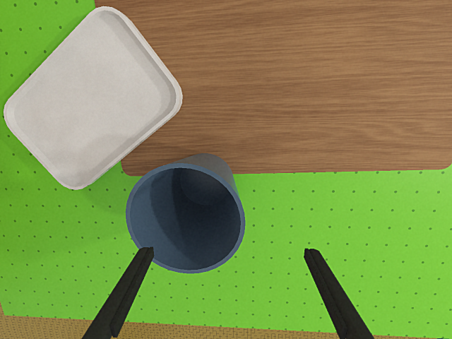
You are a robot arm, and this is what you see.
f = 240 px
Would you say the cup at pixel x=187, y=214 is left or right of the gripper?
Left
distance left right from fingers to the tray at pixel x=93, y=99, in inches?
5.0 inches left
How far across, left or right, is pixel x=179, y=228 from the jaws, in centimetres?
4.2 centimetres left
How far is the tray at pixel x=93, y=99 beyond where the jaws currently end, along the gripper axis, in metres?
0.150 metres
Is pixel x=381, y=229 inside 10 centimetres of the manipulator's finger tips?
Nope
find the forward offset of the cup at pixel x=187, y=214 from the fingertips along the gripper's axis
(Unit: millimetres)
116 millimetres
